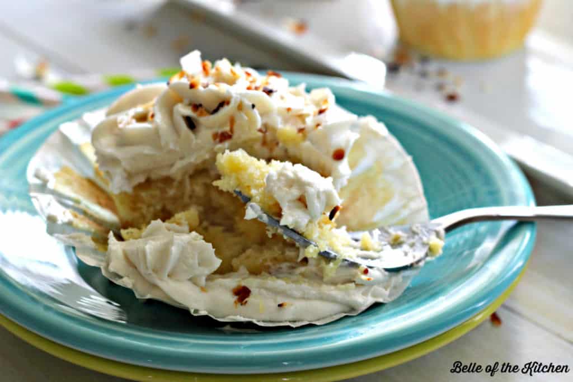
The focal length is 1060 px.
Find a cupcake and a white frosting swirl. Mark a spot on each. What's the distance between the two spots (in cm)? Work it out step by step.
Cupcake: pixel (202, 211), depth ≈ 29.6 cm
White frosting swirl: pixel (217, 124), depth ≈ 28.3 cm
Offset in the image plane ≈ 2.4 cm
Depth offset = 29.6 - 28.3 = 1.3 cm
Total distance = sqrt(offset in the image plane^2 + depth offset^2) = sqrt(2.4^2 + 1.3^2) = 2.7 cm
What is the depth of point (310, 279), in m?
0.263
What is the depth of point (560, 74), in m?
0.422
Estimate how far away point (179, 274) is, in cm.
25.6
